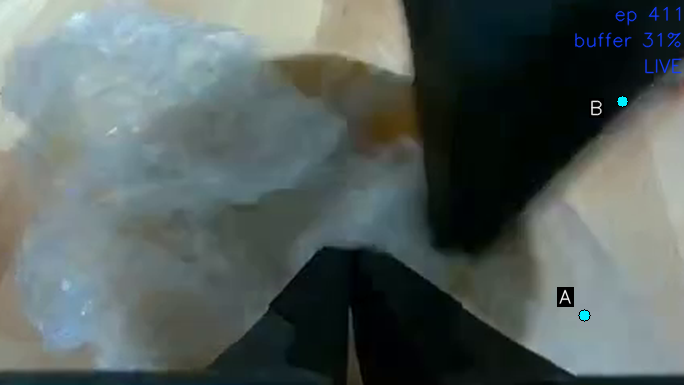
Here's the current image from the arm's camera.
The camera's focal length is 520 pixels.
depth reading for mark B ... 10 centimetres
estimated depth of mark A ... 23 centimetres
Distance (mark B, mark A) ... 16 centimetres
